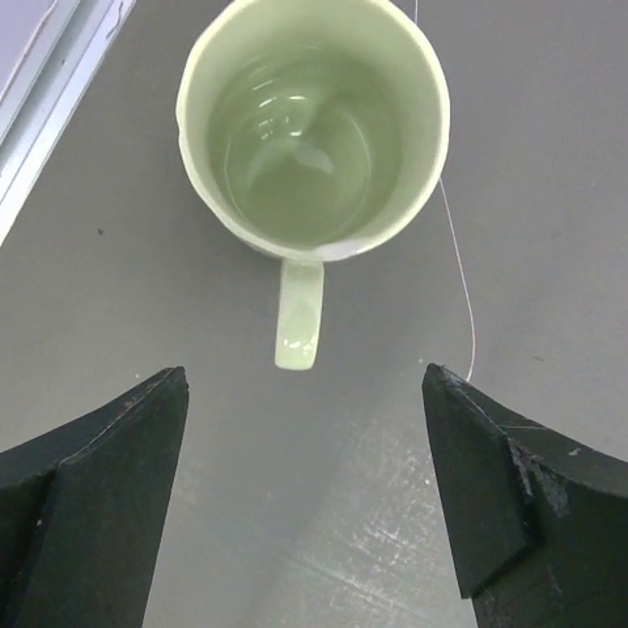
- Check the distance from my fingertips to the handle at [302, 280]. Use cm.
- ~4.0 cm
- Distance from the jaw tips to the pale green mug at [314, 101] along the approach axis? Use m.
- ~0.156 m
